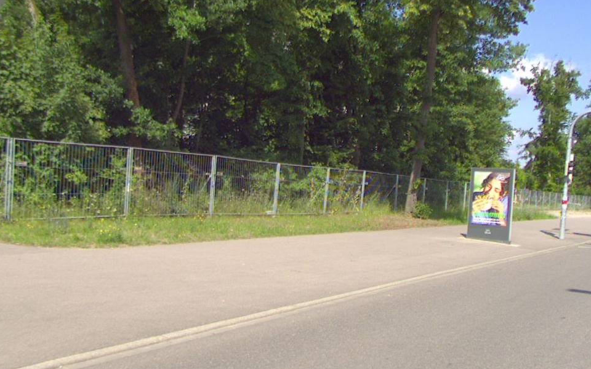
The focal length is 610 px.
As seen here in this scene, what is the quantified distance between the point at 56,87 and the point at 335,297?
12742 millimetres

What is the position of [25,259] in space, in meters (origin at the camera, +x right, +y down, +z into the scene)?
(-4.35, 1.16, 9.48)

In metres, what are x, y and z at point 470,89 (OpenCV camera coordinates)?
(12.19, -6.37, 44.45)

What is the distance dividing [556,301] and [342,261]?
418 centimetres

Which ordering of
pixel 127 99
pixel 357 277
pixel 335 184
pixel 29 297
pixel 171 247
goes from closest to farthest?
1. pixel 29 297
2. pixel 357 277
3. pixel 171 247
4. pixel 127 99
5. pixel 335 184

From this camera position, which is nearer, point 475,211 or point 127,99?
point 127,99

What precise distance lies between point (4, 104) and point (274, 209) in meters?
9.92

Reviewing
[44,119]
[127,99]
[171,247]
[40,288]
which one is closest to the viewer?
[40,288]

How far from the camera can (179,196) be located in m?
21.9

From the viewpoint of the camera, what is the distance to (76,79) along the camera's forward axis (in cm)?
1829

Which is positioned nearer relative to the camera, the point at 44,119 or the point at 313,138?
the point at 44,119

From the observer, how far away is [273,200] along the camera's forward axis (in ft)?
78.1

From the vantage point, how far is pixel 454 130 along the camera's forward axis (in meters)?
43.6

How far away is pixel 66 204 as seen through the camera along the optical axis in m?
16.1

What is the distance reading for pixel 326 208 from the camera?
81.3 ft

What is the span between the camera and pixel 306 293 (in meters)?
8.71

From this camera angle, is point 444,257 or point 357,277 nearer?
point 357,277

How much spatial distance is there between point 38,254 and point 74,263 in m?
1.04

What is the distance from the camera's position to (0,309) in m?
6.36

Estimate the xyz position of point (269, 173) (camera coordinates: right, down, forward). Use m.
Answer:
(-1.04, -0.40, 23.89)

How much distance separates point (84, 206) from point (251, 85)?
15.1 metres

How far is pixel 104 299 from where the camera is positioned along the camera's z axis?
7288 mm

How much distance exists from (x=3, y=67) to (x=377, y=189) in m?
22.8
